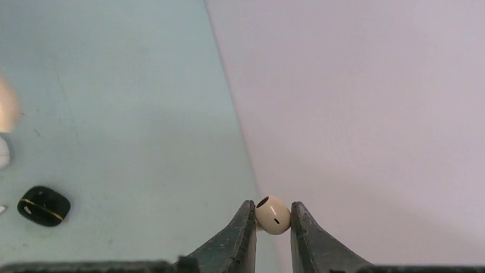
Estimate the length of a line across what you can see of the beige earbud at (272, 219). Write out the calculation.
Actual span ≈ 1.7 cm
Endpoints: (272, 196), (272, 234)
Span in pixels = 234 - 196 = 38 px
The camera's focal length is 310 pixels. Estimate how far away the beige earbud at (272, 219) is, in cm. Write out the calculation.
Depth = focal length × actual span / span in pixels = 310 × 1.7 / 38 = 13.9 cm
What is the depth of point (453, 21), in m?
0.526
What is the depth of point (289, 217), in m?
0.143
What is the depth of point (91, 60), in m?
0.517
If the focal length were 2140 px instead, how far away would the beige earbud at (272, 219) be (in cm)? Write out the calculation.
Depth = focal length × actual span / span in pixels = 2140 × 1.7 / 38 = 95.7 cm
